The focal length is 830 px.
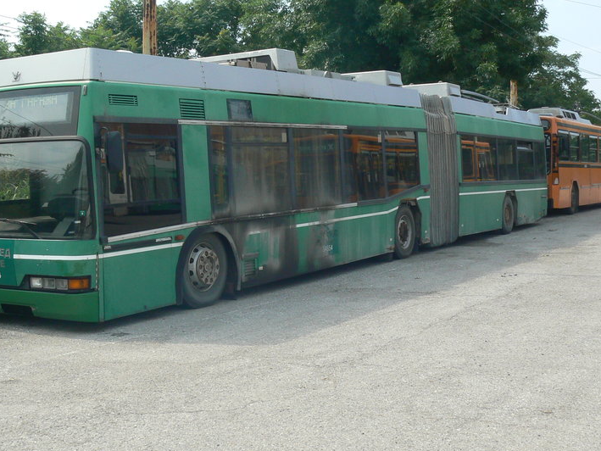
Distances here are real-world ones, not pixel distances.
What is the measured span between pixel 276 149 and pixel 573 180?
1865 cm

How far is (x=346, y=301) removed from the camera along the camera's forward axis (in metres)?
10.3

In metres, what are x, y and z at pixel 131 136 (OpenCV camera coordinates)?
(-1.82, -0.96, 8.81)

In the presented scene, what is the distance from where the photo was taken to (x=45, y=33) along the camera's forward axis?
32.8 m

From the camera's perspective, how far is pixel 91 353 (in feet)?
24.5

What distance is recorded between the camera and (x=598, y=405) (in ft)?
19.0

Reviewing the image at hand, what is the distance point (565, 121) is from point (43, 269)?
21743mm

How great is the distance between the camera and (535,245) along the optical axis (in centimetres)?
1695

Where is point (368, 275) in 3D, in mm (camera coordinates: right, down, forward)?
(1046, 765, 12924)

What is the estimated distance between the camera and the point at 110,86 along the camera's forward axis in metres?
8.58

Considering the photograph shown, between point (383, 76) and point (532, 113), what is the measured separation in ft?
43.6

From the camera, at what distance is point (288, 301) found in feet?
34.4

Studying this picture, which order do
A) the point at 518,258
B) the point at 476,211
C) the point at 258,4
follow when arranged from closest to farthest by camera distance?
the point at 518,258 < the point at 476,211 < the point at 258,4

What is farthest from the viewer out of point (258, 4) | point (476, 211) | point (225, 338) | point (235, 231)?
point (258, 4)

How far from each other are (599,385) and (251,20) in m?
24.1

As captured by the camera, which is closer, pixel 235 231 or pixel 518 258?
pixel 235 231

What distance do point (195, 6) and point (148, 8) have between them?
28.2 metres

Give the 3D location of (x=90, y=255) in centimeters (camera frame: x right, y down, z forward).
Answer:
(-212, 30, 825)

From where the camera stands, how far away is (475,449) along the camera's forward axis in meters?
4.90

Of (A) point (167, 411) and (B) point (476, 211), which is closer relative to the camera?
(A) point (167, 411)

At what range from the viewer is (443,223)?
1670 centimetres

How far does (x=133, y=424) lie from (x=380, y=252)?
9199 mm

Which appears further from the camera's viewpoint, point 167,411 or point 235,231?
point 235,231
